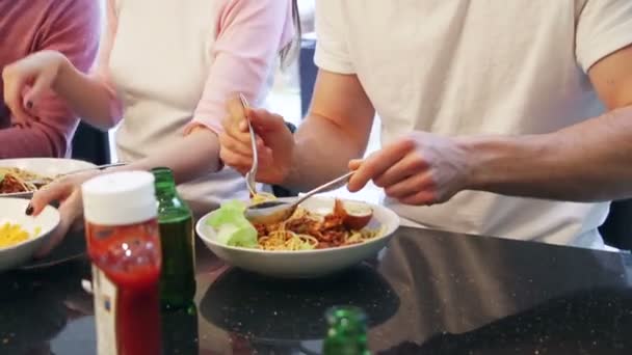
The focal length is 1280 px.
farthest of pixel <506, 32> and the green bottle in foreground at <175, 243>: pixel <506, 32>
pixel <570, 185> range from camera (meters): 2.01
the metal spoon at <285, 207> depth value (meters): 1.97
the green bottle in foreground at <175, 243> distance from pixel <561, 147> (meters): 0.64
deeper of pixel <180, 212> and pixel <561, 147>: pixel <561, 147>
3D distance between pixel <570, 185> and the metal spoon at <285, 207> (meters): 0.45
